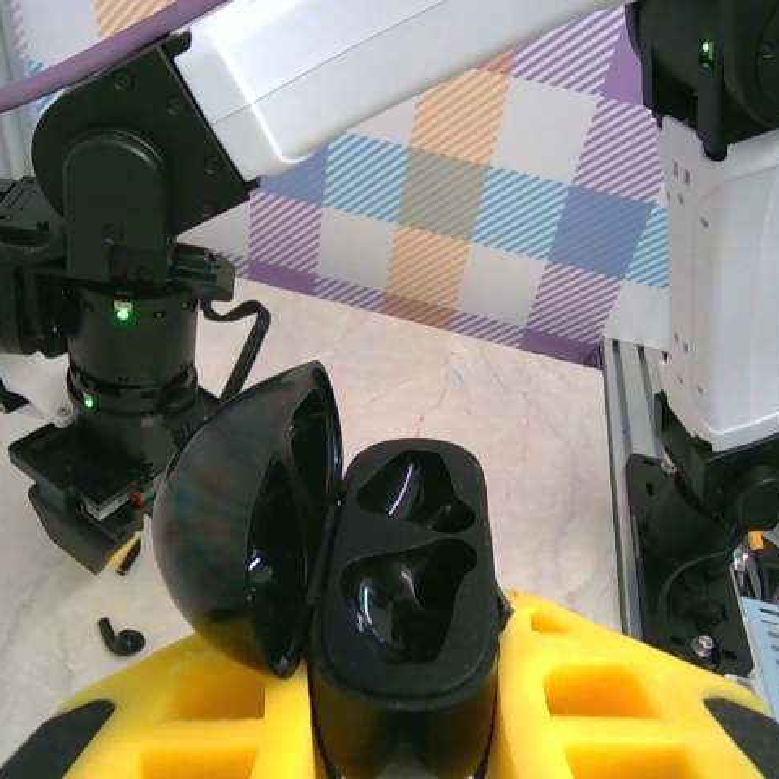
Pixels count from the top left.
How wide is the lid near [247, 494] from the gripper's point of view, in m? 0.021
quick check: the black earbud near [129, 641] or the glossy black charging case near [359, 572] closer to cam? glossy black charging case
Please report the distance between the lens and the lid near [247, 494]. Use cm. 7.1
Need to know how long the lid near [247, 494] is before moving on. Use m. 0.035
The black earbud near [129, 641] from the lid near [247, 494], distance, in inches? 13.8
